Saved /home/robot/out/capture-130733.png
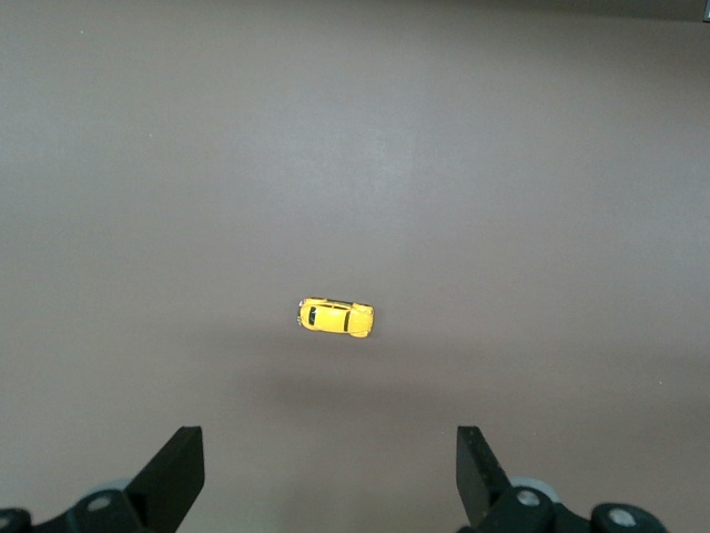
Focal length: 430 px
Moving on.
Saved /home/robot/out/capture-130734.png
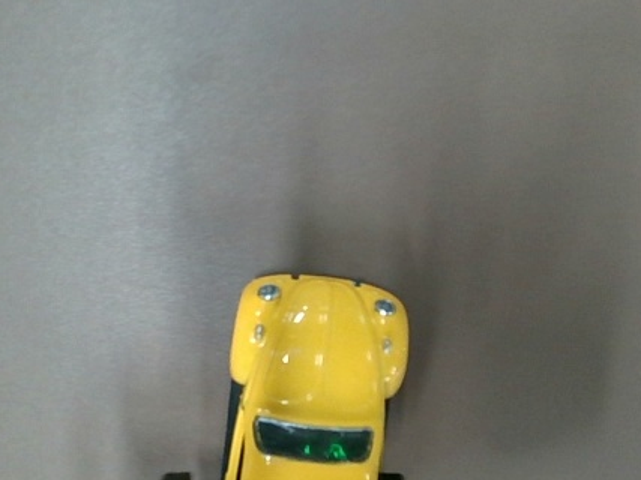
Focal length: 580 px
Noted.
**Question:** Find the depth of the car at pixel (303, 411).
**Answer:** 5.3in

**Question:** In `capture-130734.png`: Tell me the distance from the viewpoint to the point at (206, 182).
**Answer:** 6.5in

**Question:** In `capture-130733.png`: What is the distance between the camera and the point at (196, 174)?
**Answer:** 24.5in

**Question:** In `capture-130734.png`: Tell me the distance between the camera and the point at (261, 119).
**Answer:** 6.5in

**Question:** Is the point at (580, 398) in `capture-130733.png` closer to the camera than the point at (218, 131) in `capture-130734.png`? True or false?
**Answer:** False

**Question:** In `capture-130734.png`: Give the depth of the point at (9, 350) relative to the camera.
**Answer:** 6.5in

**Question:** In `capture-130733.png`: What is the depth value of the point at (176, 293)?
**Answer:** 25.1in

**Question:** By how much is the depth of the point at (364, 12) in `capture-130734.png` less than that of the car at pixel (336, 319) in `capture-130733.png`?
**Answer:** 17.4in

